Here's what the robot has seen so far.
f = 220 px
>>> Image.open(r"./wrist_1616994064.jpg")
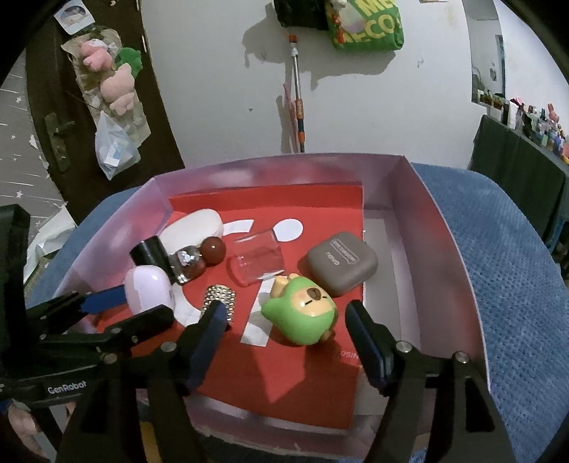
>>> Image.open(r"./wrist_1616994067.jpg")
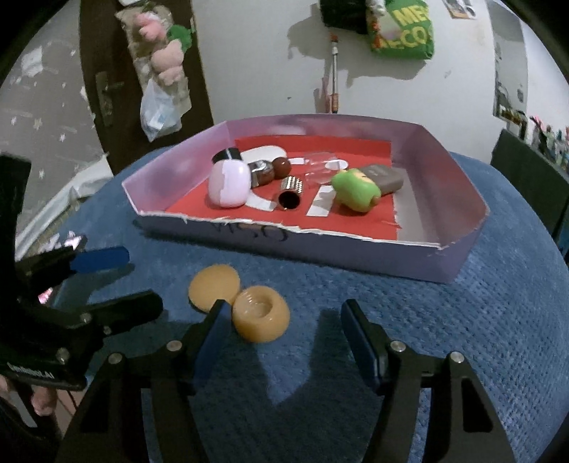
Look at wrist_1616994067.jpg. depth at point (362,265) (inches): 5.6
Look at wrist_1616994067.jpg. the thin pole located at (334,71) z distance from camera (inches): 31.5
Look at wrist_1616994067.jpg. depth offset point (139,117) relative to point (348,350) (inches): 22.9
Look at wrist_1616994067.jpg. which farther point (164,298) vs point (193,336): point (164,298)
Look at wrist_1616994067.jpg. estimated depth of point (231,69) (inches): 37.3
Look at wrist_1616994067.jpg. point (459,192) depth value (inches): 4.9
